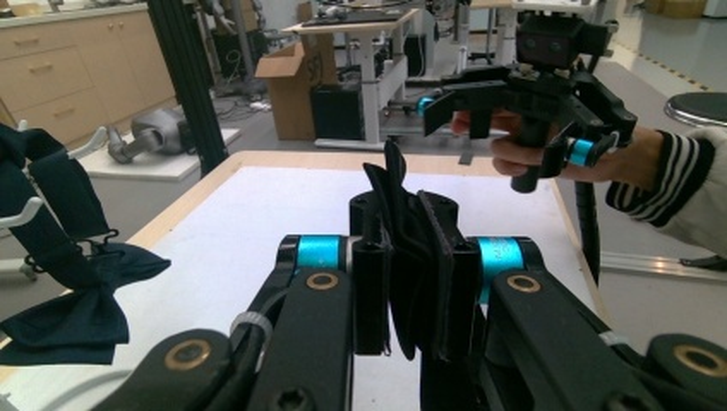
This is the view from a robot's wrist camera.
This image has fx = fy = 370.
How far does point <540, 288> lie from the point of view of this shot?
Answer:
~0.068 meters
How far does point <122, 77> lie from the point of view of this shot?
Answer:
~2.758 meters
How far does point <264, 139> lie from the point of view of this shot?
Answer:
~2.461 meters
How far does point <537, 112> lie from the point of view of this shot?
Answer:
~0.284 meters
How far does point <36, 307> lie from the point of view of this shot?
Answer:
~0.188 meters
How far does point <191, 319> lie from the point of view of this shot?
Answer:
~0.368 meters
